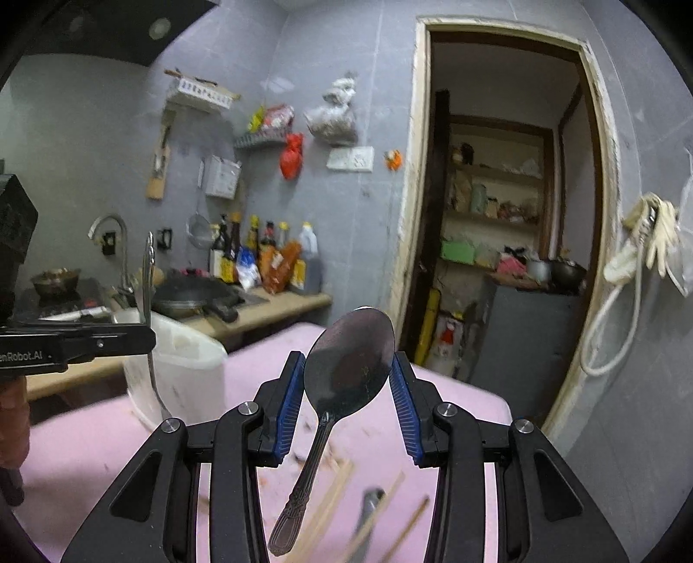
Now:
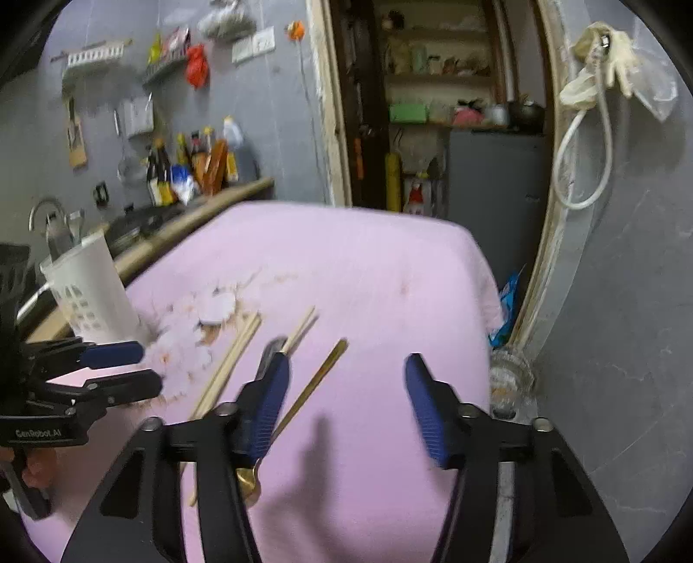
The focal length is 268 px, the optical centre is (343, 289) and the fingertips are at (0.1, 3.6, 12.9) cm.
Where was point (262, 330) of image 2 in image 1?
[356, 476]
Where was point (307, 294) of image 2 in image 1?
[393, 454]
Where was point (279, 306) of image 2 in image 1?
[369, 458]
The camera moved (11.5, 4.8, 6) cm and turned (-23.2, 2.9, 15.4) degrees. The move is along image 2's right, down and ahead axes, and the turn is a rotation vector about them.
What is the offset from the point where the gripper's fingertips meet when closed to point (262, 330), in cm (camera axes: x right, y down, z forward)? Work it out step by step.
In image 1: (356, 476)
Lens distortion: too large to triangulate
Depth by eye ≈ 23.4 cm
Right of the camera ≈ -7.4 cm
Down from the camera ≈ 3.7 cm
Offset = (right, down, depth) - fingertips = (-7.4, 3.7, 23.4) - (0.1, 3.6, 12.9) = (-7.5, 0.1, 10.5) cm
Is that point where the fingertips would close? no
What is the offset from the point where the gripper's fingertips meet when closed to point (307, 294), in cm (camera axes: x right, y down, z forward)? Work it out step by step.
In image 1: (393, 454)
Lens distortion: too large to triangulate
Depth by eye ≈ 26.9 cm
Right of the camera = (x - centre x) · depth / focal length = (307 - 343) · 26.9 / 268 = -3.6 cm
Down from the camera = (y - centre y) · depth / focal length = (294 - 289) · 26.9 / 268 = 0.5 cm
Offset = (right, down, depth) - fingertips = (-3.6, 0.5, 26.9) - (0.1, 3.6, 12.9) = (-3.7, -3.1, 14.0) cm
Is that point where the fingertips would close? no
